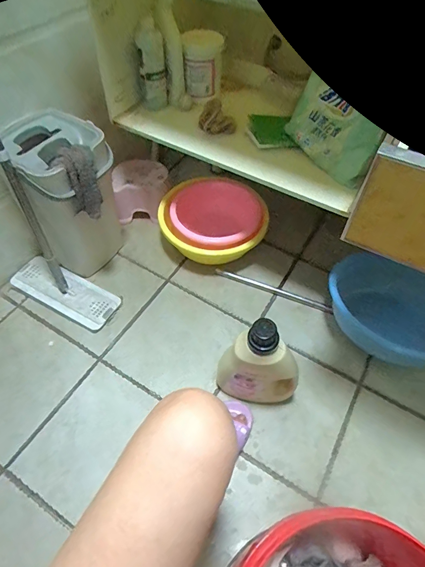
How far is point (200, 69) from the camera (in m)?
0.851
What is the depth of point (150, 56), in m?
0.826
